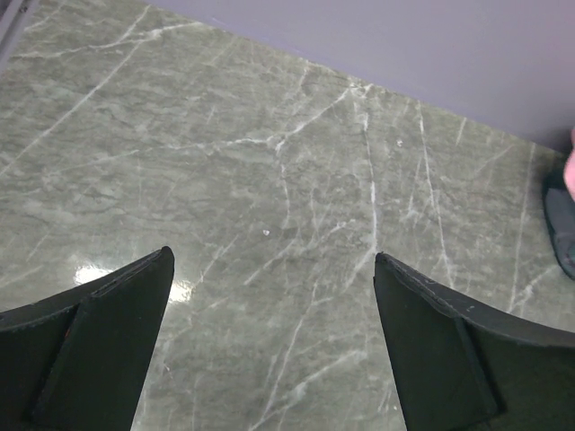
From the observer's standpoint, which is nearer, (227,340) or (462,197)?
(227,340)

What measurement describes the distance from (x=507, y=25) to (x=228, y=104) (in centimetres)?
36.1

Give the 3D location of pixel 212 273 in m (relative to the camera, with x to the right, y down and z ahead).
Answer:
(-0.082, 0.062, 0.390)

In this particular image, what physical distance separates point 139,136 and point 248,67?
0.178 metres

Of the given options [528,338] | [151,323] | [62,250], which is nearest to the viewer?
[528,338]

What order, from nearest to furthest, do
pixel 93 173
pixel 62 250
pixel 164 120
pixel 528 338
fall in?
pixel 528 338 < pixel 62 250 < pixel 93 173 < pixel 164 120

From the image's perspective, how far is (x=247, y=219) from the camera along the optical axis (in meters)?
0.420

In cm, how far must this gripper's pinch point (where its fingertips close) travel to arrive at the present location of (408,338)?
6.3

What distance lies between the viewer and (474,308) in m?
0.088

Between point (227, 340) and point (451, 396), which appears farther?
point (227, 340)

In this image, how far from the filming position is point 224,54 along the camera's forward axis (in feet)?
1.558

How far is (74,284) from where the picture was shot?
1.139 ft

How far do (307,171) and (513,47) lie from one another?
316 mm

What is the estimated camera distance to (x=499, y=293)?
502 mm

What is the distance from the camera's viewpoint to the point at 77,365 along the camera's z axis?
0.274ft

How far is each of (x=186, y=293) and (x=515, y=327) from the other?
1.132 ft

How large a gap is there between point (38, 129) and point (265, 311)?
318 mm

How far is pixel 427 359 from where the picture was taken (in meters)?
0.094

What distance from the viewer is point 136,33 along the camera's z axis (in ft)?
1.456

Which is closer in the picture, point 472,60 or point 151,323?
point 151,323

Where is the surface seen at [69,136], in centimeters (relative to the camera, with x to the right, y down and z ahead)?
(-23.9, -8.9, 38.5)

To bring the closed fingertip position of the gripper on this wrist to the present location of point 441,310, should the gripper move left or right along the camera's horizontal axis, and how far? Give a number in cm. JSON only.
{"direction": "right", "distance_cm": 4.4}

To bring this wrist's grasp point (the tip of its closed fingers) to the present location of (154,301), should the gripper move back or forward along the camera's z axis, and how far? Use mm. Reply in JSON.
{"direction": "back", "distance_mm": 20}

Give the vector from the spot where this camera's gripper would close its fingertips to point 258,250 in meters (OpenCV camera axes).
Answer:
(-0.027, 0.020, 0.264)

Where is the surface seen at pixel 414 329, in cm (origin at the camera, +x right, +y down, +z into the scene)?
(3.8, 3.3, 10.3)

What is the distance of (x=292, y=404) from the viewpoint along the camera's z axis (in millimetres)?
377

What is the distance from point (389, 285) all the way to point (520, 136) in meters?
0.634
